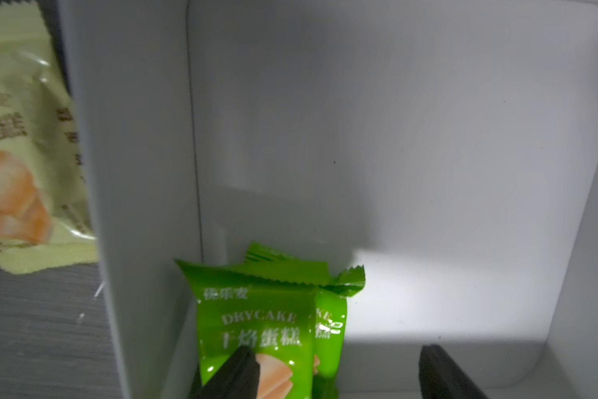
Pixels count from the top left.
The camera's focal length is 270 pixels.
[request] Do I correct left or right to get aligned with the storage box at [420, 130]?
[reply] Right.
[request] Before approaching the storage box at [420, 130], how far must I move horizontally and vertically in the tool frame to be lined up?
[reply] 3.9 centimetres right / 6.6 centimetres up.
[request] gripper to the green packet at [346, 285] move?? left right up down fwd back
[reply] 0.7 centimetres right / 1.6 centimetres up / 2.1 centimetres forward.
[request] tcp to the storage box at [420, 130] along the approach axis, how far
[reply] About 5.4 centimetres.
